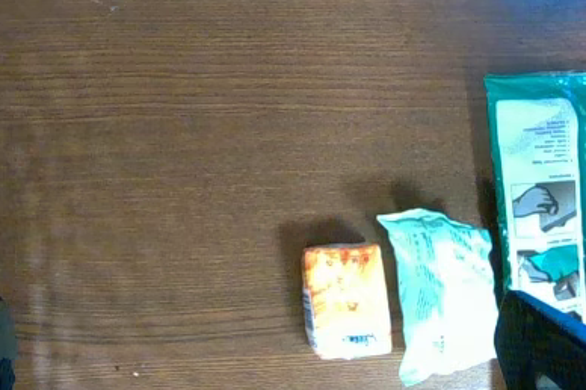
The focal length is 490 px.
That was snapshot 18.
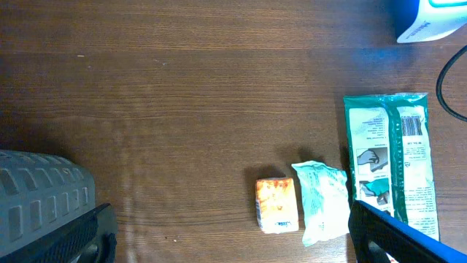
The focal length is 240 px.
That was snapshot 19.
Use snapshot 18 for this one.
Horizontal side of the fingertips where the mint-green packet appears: right
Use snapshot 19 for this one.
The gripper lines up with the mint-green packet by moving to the right.
